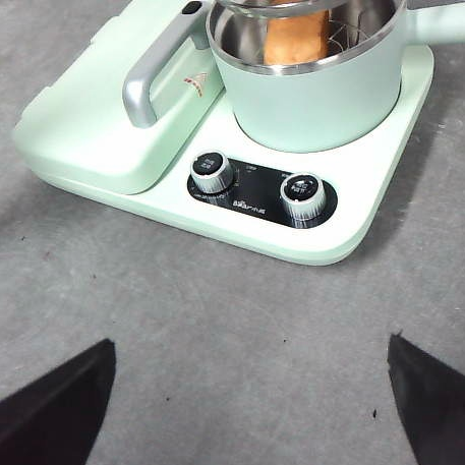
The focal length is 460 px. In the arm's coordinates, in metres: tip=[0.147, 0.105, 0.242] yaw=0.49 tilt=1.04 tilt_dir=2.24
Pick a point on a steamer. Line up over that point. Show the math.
Steamer: pixel (315, 96)
Going straight down, the gripper lands: below the image
Offset right in the image ≈ 0.018 m
Offset up in the image ≈ 0.241 m
Image right, in the arm's axes = (cos(yaw), sin(yaw)) = (cos(0.49), sin(0.49)) = (0.882, 0.471)
Image up, in the arm's axes = (-sin(yaw), cos(yaw)) = (-0.471, 0.882)
Move = offset right × image right + offset up × image up = 0.018 × (0.882, 0.471) + 0.241 × (-0.471, 0.882) = (-0.098, 0.221) m
Target = tip + move = (0.147, 0.105) + (-0.098, 0.221) = (0.049, 0.326) m
Length of the move = √((-0.098)² + 0.221²) = 0.242 m
Already lined up (within 0.02 m)? 0.242 ≥ 0.02, so no
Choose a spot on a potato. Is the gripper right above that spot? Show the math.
Potato: pixel (296, 36)
Going straight down, the gripper lands: below the image
Offset right in the image ≈ 0.010 m
Offset up in the image ≈ 0.285 m
Image right, in the arm's axes = (cos(yaw), sin(yaw)) = (cos(0.49), sin(0.49)) = (0.882, 0.471)
Image up, in the arm's axes = (-sin(yaw), cos(yaw)) = (-0.471, 0.882)
Move = offset right × image right + offset up × image up = 0.010 × (0.882, 0.471) + 0.285 × (-0.471, 0.882) = (-0.125, 0.256) m
Target = tip + move = (0.147, 0.105) + (-0.125, 0.256) = (0.022, 0.361) m
Length of the move = √((-0.125)² + 0.256²) = 0.285 m
Lined up (within 0.02 m)? 0.285 ≥ 0.02, so no
